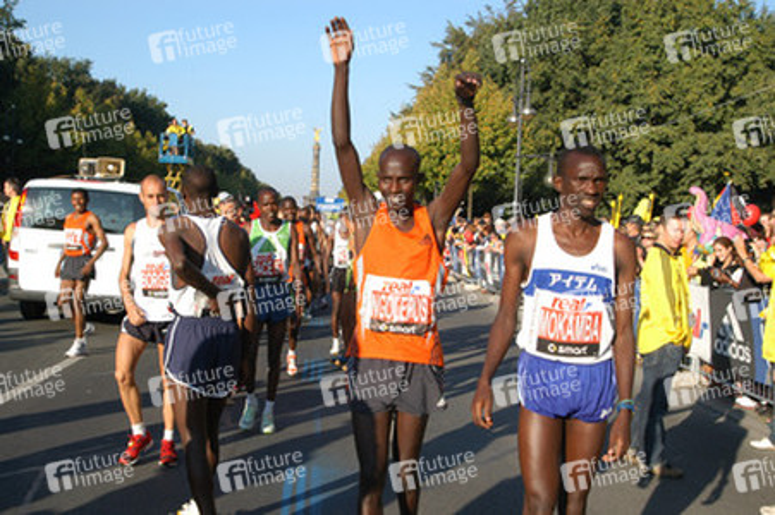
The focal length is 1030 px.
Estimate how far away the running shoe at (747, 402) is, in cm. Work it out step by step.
Opposite edges: (734, 399), (759, 406)
Real size parallel to the image plane ≈ 23.3 cm
Apparent size = √((759 − 734)² + (406 − 399)²) = 26 px
Distance = focal length × real size ÷ apparent size = 1030 × 23.3 ÷ 26 = 923.0 cm
